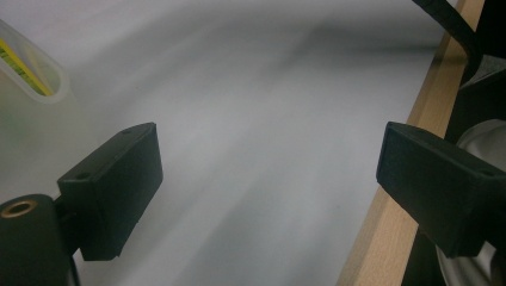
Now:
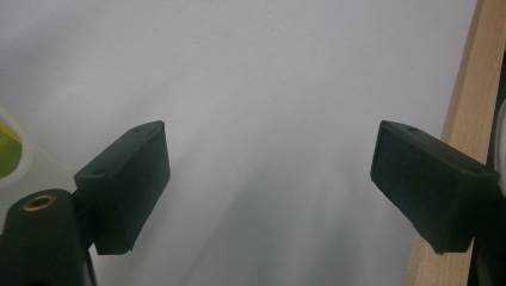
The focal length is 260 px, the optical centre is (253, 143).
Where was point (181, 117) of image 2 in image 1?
[186, 94]
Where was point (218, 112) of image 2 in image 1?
[219, 94]
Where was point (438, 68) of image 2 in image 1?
[406, 83]
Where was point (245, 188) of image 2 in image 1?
[235, 155]
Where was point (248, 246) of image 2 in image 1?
[233, 198]
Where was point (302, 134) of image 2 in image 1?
[288, 119]
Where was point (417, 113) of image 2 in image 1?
[384, 114]
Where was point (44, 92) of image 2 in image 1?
[61, 59]
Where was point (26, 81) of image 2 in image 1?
[44, 49]
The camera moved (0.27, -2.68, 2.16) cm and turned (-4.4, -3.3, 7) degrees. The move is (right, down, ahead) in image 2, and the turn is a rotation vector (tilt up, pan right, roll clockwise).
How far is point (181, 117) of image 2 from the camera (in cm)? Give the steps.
In image 1: (186, 94)
Lens distortion: small
Without the rotation = (186, 94) rotated by (4.4, 3.3, -7) degrees = (194, 82)
Parallax in y = 82 − 117 = -35 px
Pixels from centre = 82 − 143 = -61 px
Depth = (focal length × move down − pixels from centre × move ahead) ÷ parallax = (260 × (-2.68) − (-61) × 2.16) ÷ (-35) = (-696.8 − (-131.76)) ÷ (-35) = -565.04 ÷ (-35) = 16.1 cm
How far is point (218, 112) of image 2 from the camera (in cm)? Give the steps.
In image 1: (219, 94)
Lens distortion: small
Without the rotation = (219, 94) rotated by (4.4, 3.3, -7) degrees = (227, 77)
Parallax in y = 77 − 112 = -35 px
Pixels from centre = 77 − 143 = -66 px
Depth = (focal length × move down − pixels from centre × move ahead) ÷ parallax = (260 × (-2.68) − (-66) × 2.16) ÷ (-35) = (-696.8 − (-142.56)) ÷ (-35) = -554.24 ÷ (-35) = 15.8 cm
